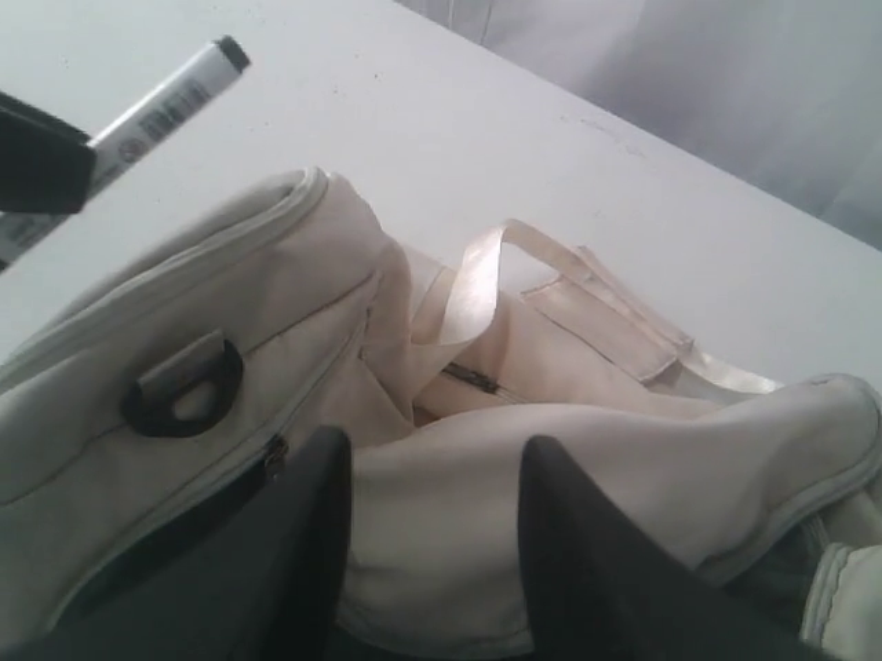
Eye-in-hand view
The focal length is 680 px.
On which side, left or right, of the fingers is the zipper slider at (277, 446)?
Left

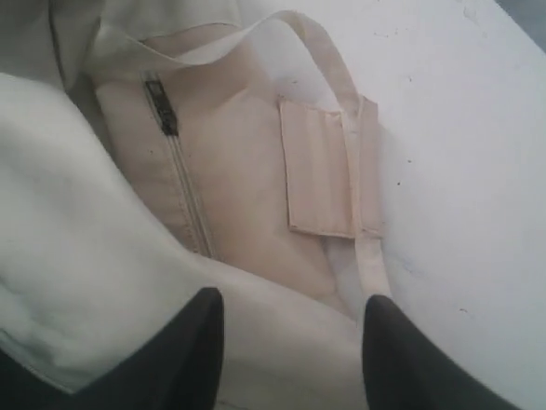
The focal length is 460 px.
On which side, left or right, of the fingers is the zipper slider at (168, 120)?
Left

